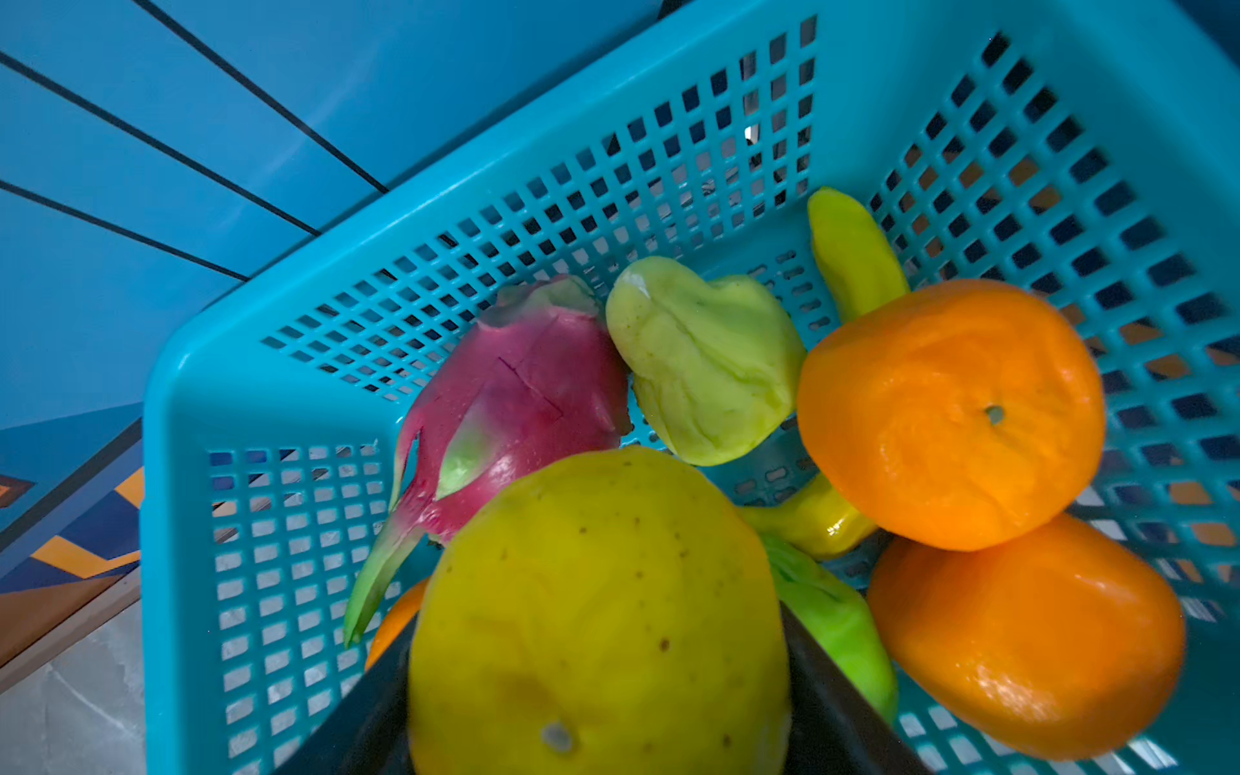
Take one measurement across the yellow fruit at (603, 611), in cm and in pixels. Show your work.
Real span ~ 5.9 cm
Edge pixels: (422, 611), (779, 611)
Apparent span = 779 - 422 = 357 px
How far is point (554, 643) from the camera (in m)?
0.062
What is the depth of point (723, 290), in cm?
16.7
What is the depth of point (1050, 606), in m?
0.120
